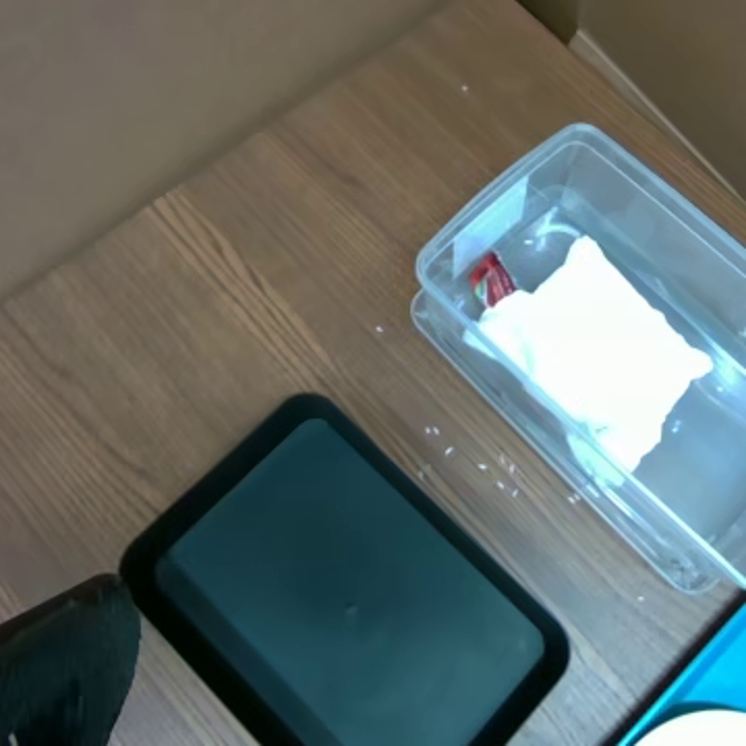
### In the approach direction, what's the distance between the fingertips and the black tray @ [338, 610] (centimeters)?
Estimated 28.8 cm.

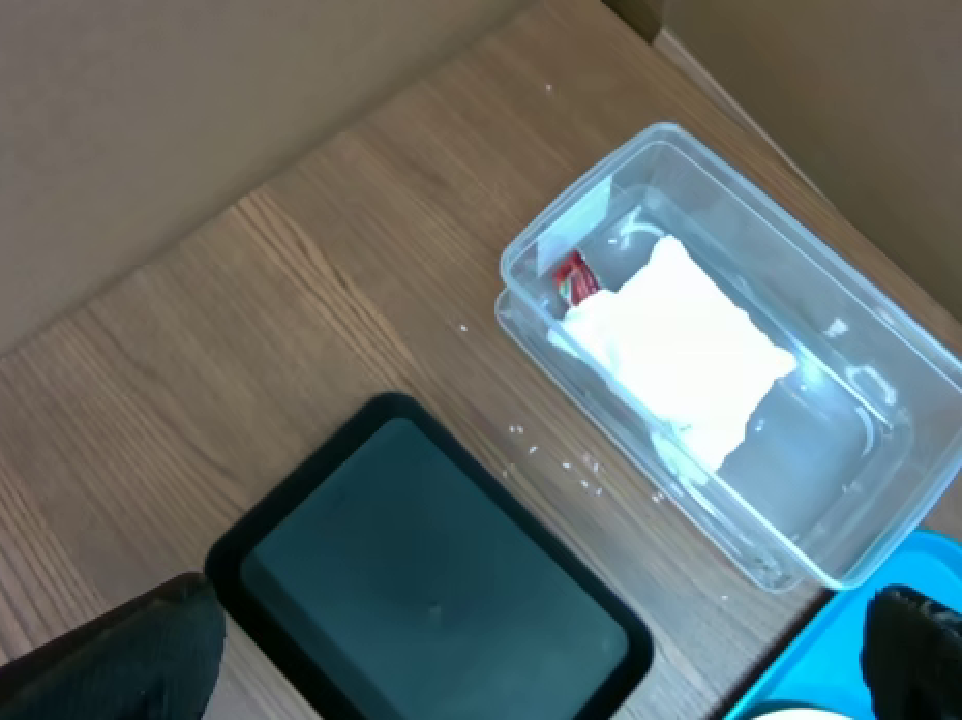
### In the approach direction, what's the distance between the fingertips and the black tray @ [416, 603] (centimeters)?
Estimated 29.0 cm.

